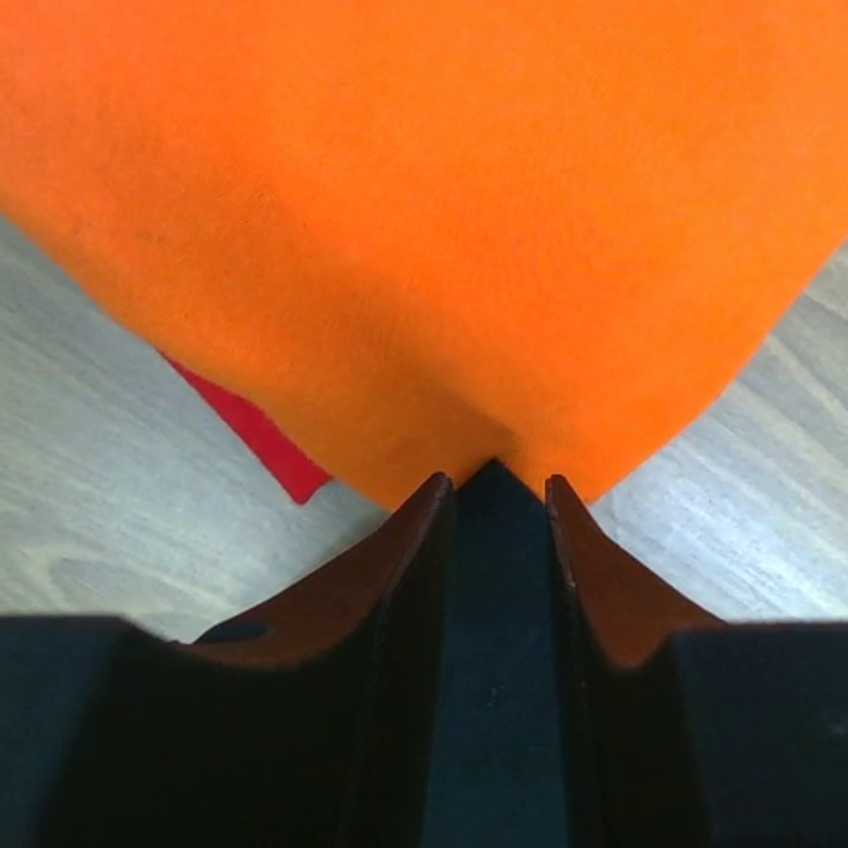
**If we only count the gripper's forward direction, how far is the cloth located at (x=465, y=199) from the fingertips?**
30 mm

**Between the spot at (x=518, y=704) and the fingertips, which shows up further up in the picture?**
the fingertips

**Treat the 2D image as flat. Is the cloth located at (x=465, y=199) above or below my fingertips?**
above

